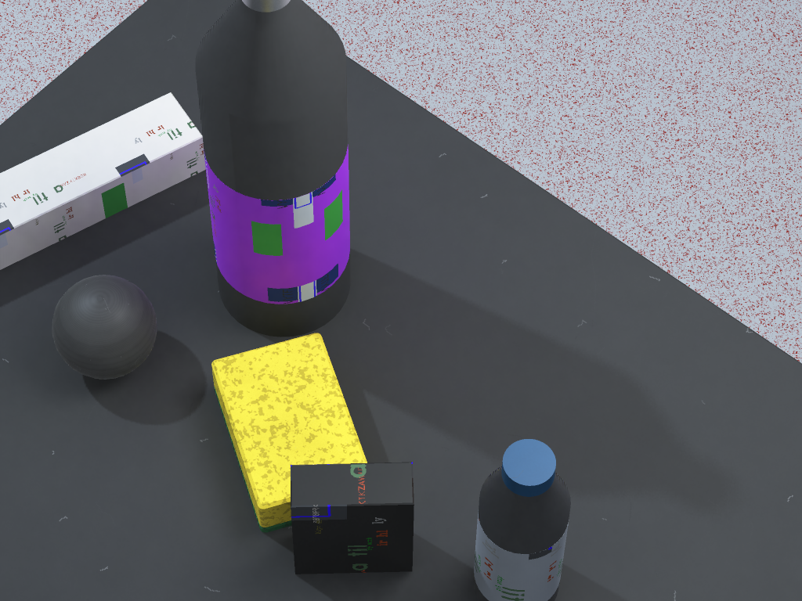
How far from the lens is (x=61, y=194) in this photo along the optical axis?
1.549 metres

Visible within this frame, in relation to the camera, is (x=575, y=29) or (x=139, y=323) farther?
(x=575, y=29)

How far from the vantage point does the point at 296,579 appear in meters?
1.441

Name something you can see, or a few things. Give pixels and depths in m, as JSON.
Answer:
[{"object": "bottle", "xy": [522, 527], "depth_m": 1.331}]

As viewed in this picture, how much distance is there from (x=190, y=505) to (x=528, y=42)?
4.347ft

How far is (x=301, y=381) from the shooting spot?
4.846 ft

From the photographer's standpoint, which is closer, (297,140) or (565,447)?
(297,140)

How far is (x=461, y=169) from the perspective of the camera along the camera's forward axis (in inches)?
63.38

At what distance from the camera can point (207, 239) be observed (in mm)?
1577

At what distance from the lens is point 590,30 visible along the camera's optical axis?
8.866 ft

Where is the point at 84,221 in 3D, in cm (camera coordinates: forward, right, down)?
(157.4, -21.2, -5.3)

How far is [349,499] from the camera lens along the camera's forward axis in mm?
1370

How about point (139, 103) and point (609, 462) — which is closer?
point (609, 462)

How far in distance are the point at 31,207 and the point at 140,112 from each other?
104 mm

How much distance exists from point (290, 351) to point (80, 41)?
127.8cm

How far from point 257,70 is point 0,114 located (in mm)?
1358

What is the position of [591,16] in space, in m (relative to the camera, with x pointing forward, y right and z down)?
(2.714, 0.221, -0.329)

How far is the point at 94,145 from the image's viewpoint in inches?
61.85
